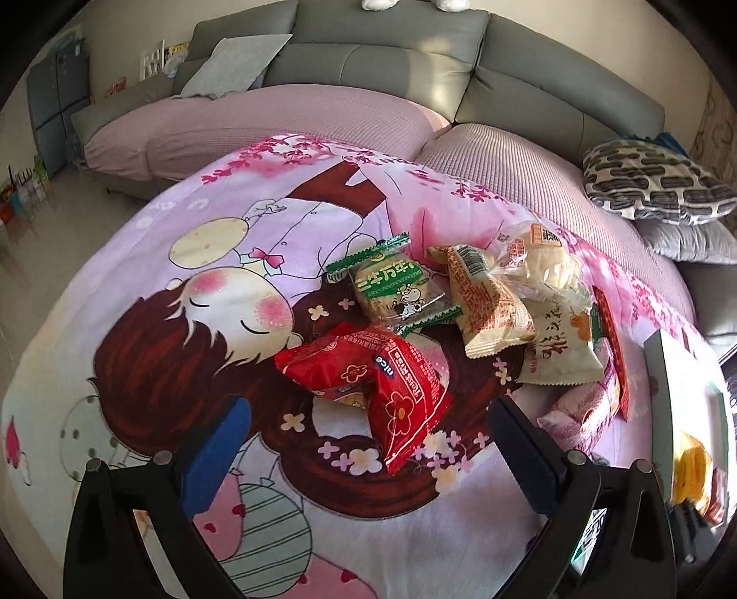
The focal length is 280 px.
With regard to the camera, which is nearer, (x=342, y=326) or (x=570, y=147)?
(x=342, y=326)

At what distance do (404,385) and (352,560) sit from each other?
9.6 centimetres

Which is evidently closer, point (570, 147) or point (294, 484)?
point (294, 484)

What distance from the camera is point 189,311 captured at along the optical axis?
0.17 meters

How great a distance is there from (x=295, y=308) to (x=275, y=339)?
27 millimetres

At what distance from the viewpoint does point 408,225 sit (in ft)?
0.80

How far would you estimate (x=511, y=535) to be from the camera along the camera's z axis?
11.2cm

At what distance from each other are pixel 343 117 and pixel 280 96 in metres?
0.29

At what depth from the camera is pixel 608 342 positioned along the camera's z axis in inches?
6.11

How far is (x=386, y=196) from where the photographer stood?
0.883 feet

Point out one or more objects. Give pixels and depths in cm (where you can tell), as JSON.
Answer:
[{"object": "cartoon cloth", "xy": [152, 323], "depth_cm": 15.4}, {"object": "sofa", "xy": [383, 55]}]

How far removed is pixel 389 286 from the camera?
0.605 feet

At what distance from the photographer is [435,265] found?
8.87 inches

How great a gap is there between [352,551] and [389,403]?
0.08 metres

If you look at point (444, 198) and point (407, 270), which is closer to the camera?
point (407, 270)

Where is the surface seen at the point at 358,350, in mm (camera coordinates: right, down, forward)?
(-4, 16, 134)

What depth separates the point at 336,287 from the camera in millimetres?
203

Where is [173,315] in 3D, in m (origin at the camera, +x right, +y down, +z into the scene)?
(-0.133, -0.001, 0.161)
